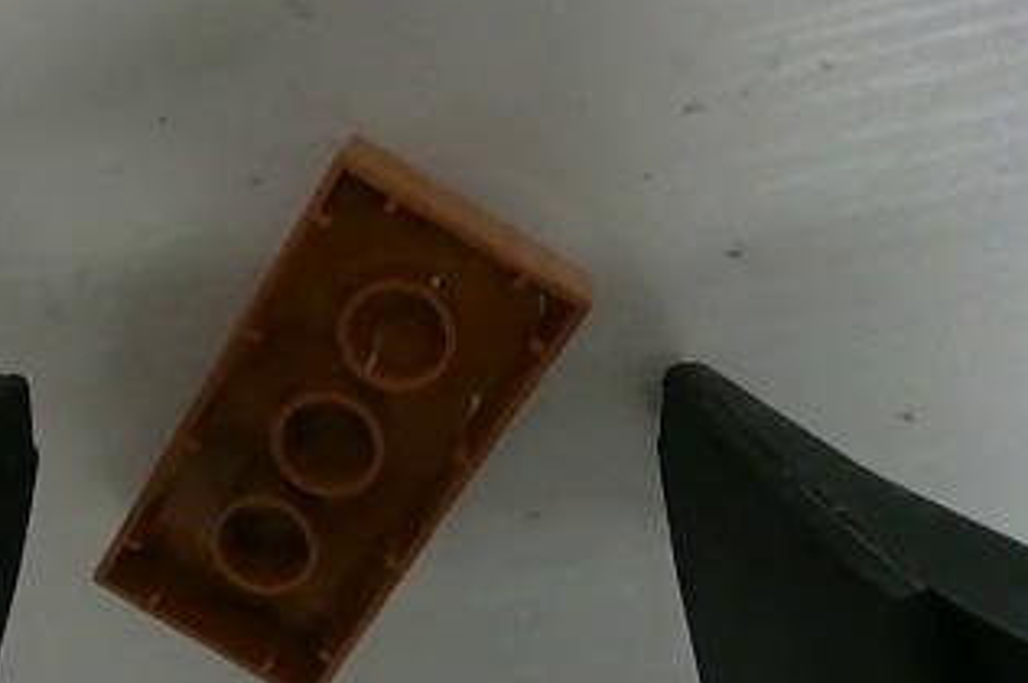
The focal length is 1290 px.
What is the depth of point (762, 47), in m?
0.142
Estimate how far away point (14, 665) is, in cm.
18.1
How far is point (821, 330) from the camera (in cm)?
15.1
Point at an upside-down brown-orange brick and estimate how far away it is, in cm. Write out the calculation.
Location: (346, 417)
Edges: (223, 356), (458, 496)
Span in the image = √((458 − 223)² + (496 − 356)²) = 274 px
Physical span ≈ 3.1 cm
Depth = focal length × physical span ÷ span in the image = 1290 × 3.1 ÷ 274 = 14.6 cm
